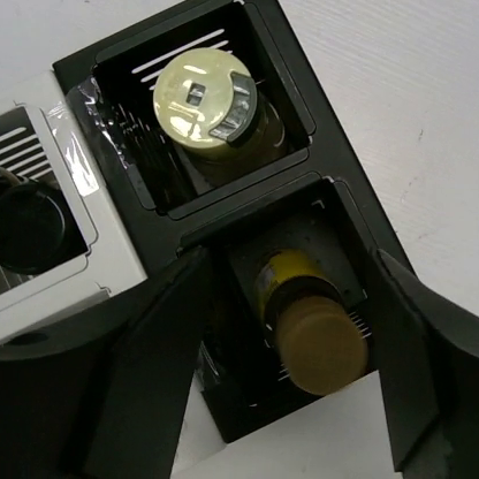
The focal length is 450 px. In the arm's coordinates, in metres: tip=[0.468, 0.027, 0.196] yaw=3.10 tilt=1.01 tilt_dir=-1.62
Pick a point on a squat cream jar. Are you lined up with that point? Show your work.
Squat cream jar: pixel (206, 101)
Going straight down, the gripper lands at: (293, 262)
Error right in the picture ≈ -0.038 m
Error up in the picture ≈ 0.069 m
Picture right, in the arm's axes = (cos(yaw), sin(yaw)) = (cos(3.10), sin(3.10)) = (-0.999, 0.042)
Picture up, in the arm's axes = (-sin(yaw), cos(yaw)) = (-0.042, -0.999)
Move = error right · picture right + error up · picture up = -0.038 · (-0.999, 0.042) + 0.069 · (-0.042, -0.999) = (0.035, -0.071) m
Target = tip + move = (0.468, 0.027) + (0.035, -0.071) = (0.503, -0.044) m
Length of the move = √(0.035² + (-0.071)²) = 0.079 m
Lined up (within 0.02 m)? 0.079 ≥ 0.02, so no
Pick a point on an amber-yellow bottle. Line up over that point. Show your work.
Amber-yellow bottle: pixel (308, 322)
Going straight down, the gripper lands at: (293, 262)
Error right in the picture ≈ 0.007 m
Error up in the picture ≈ -0.021 m
Picture right, in the arm's axes = (cos(yaw), sin(yaw)) = (cos(3.10), sin(3.10)) = (-0.999, 0.042)
Picture up, in the arm's axes = (-sin(yaw), cos(yaw)) = (-0.042, -0.999)
Move = error right · picture right + error up · picture up = 0.007 · (-0.999, 0.042) + (-0.021) · (-0.042, -0.999) = (-0.006, 0.021) m
Target = tip + move = (0.468, 0.027) + (-0.006, 0.021) = (0.462, 0.048) m
Length of the move = √((-0.006)² + 0.021²) = 0.022 m
Lined up to begin with (within 0.02 m)? 0.022 ≥ 0.02, so no
